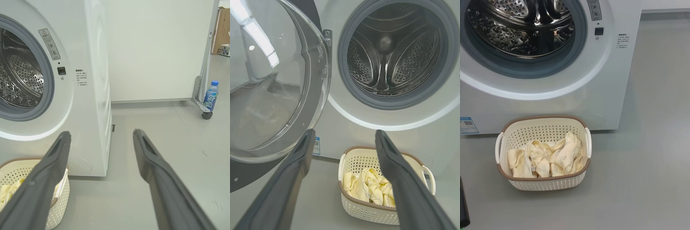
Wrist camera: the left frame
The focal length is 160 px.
I'm wondering how far the spot at (88, 92) is from the spot at (12, 155).
1) 22.8 centimetres
2) 43.6 centimetres
=> 2
depth from camera for the spot at (164, 65)
1) 104.5 centimetres
2) 481.9 centimetres
3) 173.9 centimetres
4) 289.5 centimetres
=> 1
Please report the distance between the lens and the spot at (187, 29).
1) 44.9 centimetres
2) 94.4 centimetres
=> 2
Can you tell me which is farther away, the spot at (131, 95) or the spot at (88, 92)?
1) the spot at (88, 92)
2) the spot at (131, 95)
=> 2
Could you figure out which of the spot at (12, 155) and the spot at (133, 94) is farther away?
1) the spot at (12, 155)
2) the spot at (133, 94)
=> 2
Estimate the distance from the camera to the spot at (65, 89).
1) 28.5 centimetres
2) 47.0 centimetres
=> 2
